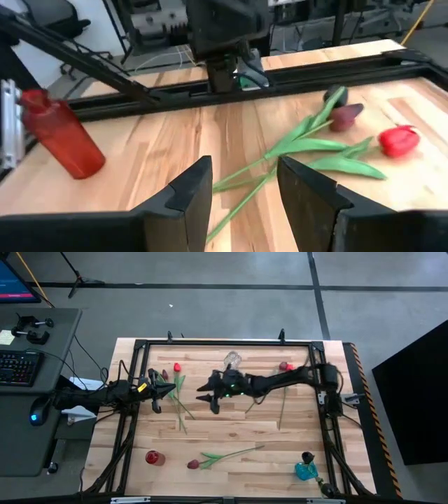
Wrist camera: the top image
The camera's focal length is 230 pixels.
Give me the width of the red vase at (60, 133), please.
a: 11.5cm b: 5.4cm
b: 5.4cm
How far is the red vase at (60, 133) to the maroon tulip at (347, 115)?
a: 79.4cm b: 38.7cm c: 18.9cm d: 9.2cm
b: 38.7cm
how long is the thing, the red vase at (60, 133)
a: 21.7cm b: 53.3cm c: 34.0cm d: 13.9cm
d: 13.9cm
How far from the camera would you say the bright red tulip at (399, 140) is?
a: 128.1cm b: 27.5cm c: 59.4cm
b: 27.5cm
